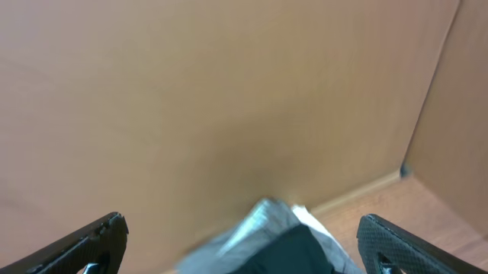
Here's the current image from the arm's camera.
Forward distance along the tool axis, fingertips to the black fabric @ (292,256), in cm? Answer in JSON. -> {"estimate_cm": 22.6}
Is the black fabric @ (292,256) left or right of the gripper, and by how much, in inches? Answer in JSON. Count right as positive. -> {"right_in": 3.3}
